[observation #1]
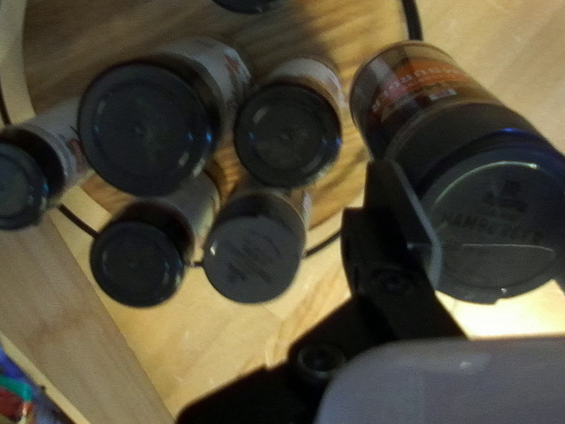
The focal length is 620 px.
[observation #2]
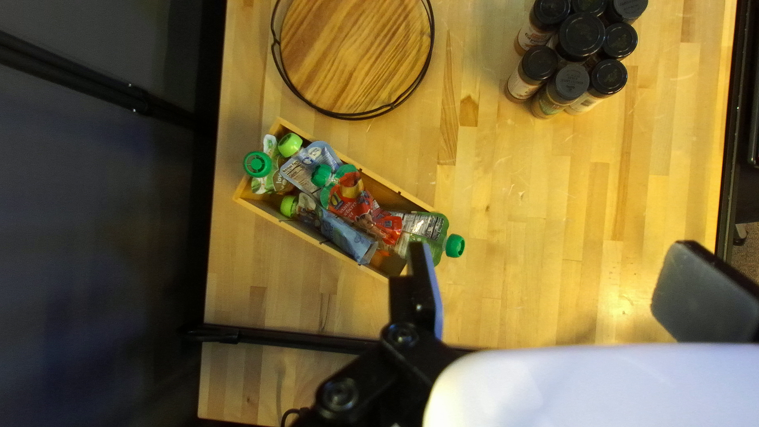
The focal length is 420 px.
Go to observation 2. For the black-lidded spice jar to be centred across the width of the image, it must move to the left.
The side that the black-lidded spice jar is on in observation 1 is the left.
